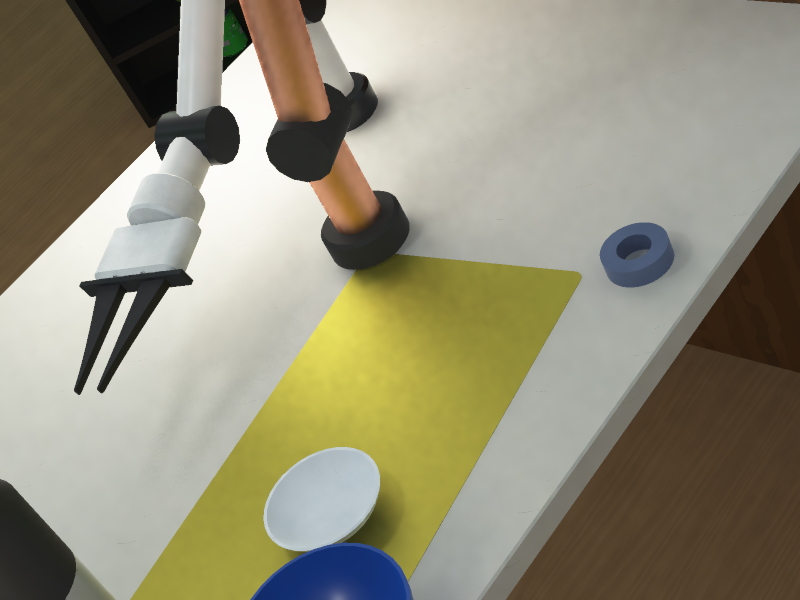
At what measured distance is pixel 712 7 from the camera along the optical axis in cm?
151.5

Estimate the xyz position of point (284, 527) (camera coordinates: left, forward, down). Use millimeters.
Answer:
(97, 1209, 190)

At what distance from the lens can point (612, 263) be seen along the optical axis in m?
1.268

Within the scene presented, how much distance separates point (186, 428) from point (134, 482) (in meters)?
0.070

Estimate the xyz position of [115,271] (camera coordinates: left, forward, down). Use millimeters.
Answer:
(262, 1334, -26)

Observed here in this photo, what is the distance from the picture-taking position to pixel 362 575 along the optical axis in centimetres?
111.2

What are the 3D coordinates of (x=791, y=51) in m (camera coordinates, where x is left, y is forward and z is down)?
(-0.381, 1.410, -0.242)

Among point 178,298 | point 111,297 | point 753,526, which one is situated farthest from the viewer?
point 753,526

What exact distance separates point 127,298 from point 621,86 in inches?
22.52

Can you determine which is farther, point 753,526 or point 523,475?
point 753,526

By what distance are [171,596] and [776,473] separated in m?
0.916

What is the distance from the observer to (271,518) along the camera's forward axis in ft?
3.969

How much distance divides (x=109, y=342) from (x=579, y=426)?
573 millimetres

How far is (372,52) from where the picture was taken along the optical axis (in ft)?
5.675

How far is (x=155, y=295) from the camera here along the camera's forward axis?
1.297m

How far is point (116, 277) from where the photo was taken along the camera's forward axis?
133.4 centimetres

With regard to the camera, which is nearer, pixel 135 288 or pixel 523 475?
pixel 523 475

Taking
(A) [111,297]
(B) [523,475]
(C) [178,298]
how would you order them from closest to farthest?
(B) [523,475], (A) [111,297], (C) [178,298]

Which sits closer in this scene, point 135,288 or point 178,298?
point 135,288

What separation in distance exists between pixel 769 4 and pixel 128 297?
2.431 ft

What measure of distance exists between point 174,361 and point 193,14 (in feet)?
1.128

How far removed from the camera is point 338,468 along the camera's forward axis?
48.56 inches

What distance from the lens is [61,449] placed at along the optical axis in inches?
56.17
